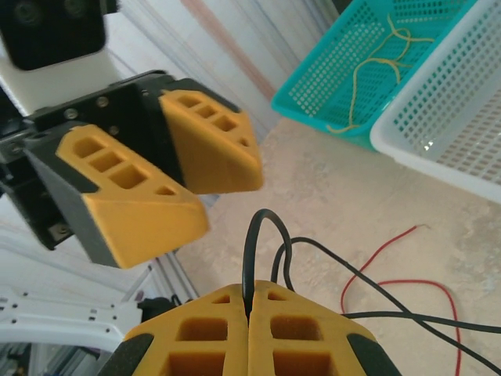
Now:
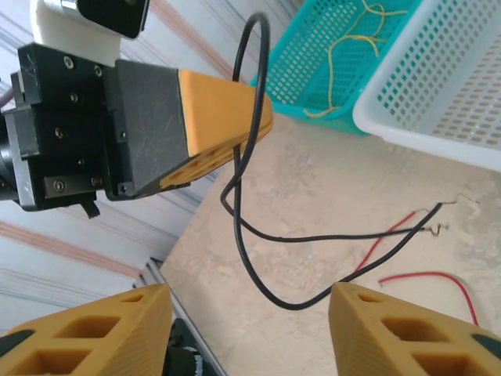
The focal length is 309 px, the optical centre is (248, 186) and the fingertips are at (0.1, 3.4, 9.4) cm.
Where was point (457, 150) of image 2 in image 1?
[456, 179]
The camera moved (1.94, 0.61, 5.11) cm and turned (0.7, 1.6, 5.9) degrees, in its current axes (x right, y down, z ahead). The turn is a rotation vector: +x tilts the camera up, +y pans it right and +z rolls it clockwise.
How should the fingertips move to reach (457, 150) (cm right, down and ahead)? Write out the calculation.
Same point in image 1: (456, 179)
Lens distortion: small
Without the rotation = (456, 179) rotated by (-0.7, -1.6, -5.9) degrees = (442, 162)
Disparity in x = 442 − 457 = -15 px
Pixels from centre = 442 − 248 = 194 px
Depth = (focal length × move right − pixels from centre × move ahead) / disparity = (309 × 1.94 − 194 × 5.11) / (-15) = (599.46 − 991.34) / (-15) = -391.88 / (-15) = 26.1 cm
Right of the camera ≈ 17.8 cm
Down from the camera ≈ -3.0 cm
From the fingertips = (right, down, depth) − fingertips = (17.8, -3.0, 26.1) − (0.1, 3.4, 9.4) = (17.7, -6.4, 16.7) cm
Would closing now pinch that exact spot? no
